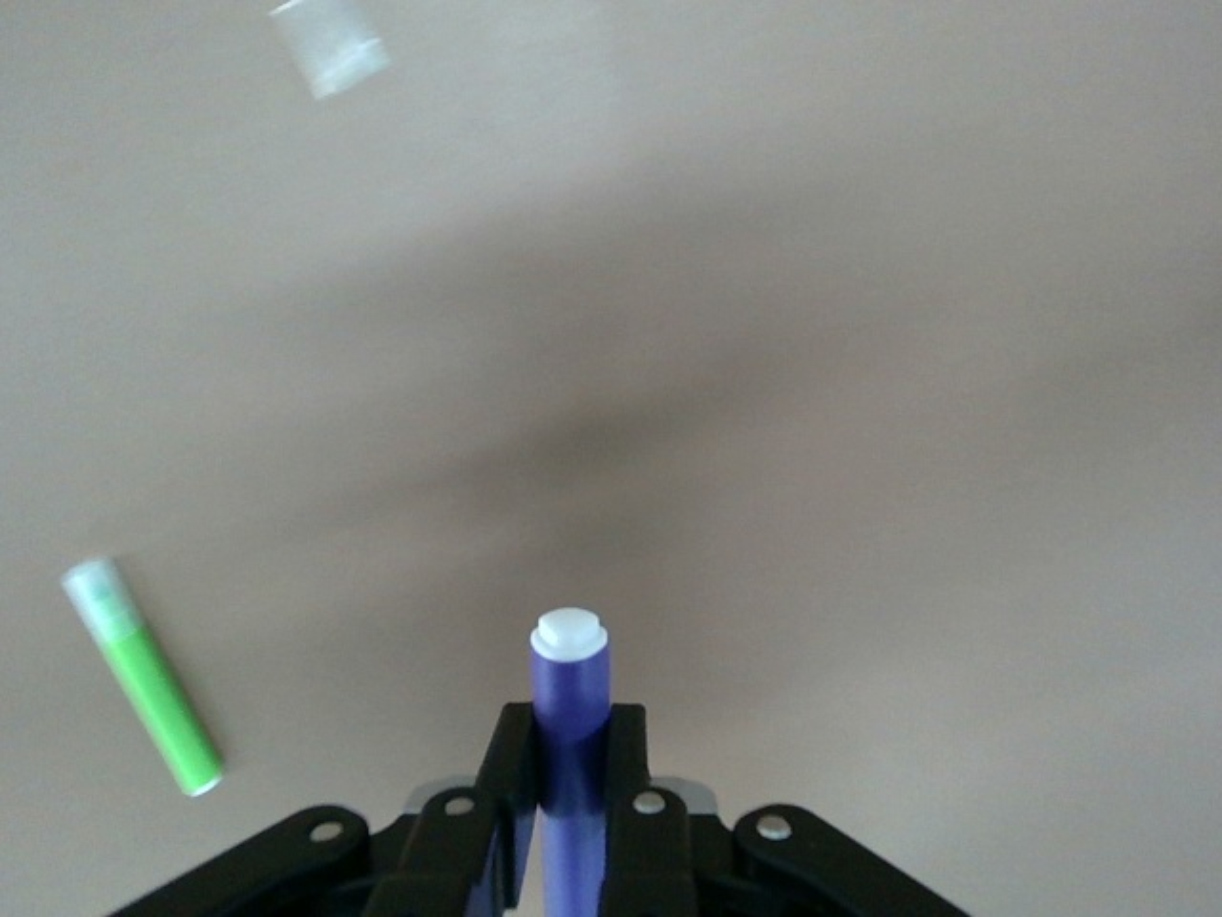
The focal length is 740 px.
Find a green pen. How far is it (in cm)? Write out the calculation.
Pixel: (149, 684)
Edge pixels: (123, 689), (167, 663)
Size in the image = √((167 − 123)² + (689 − 663)²) = 51 px
Real size ≈ 2.4 cm
Depth = focal length × real size / size in the image = 740 × 2.4 / 51 = 34.8 cm
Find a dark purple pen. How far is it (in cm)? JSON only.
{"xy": [569, 698], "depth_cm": 13.8}
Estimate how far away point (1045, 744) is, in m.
0.408
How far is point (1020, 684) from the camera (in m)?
0.391
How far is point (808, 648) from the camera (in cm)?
36.7
